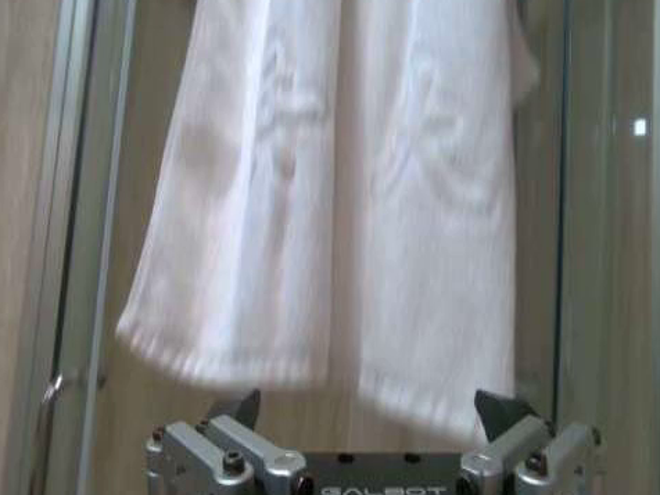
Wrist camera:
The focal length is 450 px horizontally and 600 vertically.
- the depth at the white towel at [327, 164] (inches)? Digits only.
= 13.5
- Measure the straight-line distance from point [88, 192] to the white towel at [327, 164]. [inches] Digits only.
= 16.2
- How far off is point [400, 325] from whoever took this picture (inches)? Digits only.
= 13.0
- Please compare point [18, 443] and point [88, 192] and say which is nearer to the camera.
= point [88, 192]
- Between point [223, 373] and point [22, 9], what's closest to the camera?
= point [223, 373]
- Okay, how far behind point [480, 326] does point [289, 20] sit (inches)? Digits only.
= 2.6
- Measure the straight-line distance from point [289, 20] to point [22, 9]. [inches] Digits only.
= 32.3
